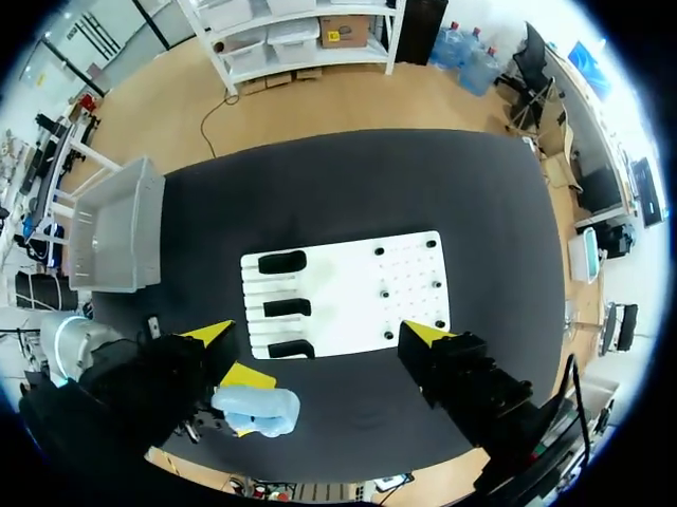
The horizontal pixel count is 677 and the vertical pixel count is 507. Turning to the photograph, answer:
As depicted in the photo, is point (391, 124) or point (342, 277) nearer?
point (342, 277)

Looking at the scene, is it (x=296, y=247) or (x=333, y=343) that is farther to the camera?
(x=296, y=247)

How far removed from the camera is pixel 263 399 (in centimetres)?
10.0

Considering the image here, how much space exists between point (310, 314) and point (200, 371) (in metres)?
0.21

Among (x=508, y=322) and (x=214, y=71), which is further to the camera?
(x=214, y=71)

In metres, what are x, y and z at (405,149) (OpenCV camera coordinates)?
(0.134, -0.163, 0.333)

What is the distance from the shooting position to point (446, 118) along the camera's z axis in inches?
44.63

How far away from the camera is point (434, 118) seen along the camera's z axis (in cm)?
113.8

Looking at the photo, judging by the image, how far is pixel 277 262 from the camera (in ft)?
0.93

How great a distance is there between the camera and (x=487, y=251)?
300 millimetres

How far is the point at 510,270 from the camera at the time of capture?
292mm

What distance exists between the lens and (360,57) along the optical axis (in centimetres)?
108.5

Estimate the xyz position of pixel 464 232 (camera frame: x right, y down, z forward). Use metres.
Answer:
(0.222, -0.022, 0.307)

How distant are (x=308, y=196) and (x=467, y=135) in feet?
1.09

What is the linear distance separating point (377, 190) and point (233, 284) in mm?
261

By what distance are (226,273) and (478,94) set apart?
6.482ft

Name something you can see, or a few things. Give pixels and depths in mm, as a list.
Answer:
- case (260,409): 96 mm
- board (350,279): 302 mm

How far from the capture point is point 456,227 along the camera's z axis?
30.9 cm
